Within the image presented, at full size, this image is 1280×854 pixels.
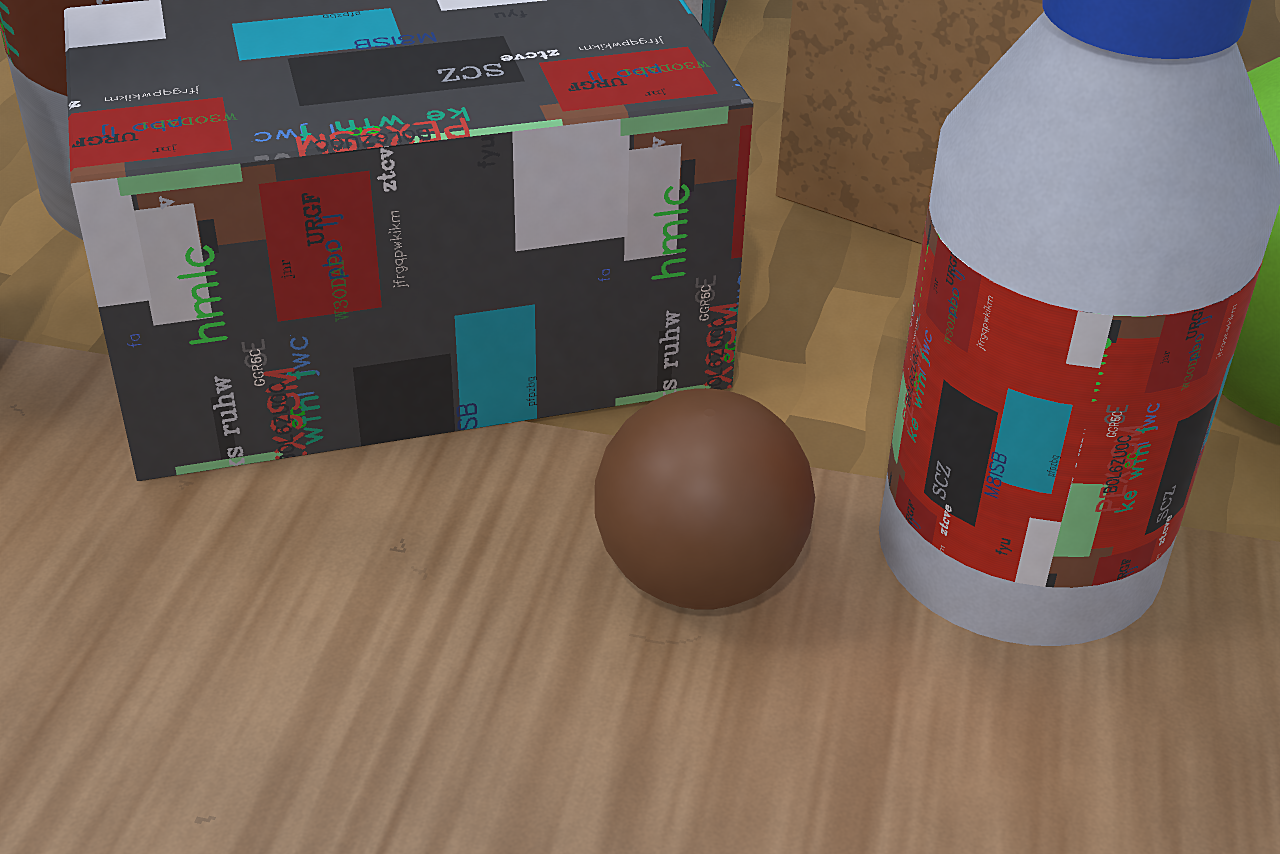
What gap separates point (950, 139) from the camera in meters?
0.27

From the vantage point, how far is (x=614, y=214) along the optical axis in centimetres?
32.3

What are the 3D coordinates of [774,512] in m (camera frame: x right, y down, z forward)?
(0.023, 0.015, 0.287)

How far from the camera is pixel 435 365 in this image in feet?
1.09

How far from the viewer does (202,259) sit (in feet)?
1.00

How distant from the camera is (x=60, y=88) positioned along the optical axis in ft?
1.22

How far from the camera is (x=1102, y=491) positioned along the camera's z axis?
0.28 metres

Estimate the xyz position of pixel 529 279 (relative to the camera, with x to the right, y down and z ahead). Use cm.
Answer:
(-2.2, -2.9, 32.7)

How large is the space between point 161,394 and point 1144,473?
0.18 metres

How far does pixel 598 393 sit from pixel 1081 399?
0.374 feet

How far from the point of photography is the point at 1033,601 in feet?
0.97

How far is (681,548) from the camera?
0.935 feet

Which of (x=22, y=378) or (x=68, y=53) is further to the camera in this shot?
(x=22, y=378)

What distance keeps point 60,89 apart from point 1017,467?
0.23 metres

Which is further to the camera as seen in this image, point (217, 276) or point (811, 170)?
point (811, 170)

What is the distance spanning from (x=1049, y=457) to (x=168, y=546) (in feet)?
0.54
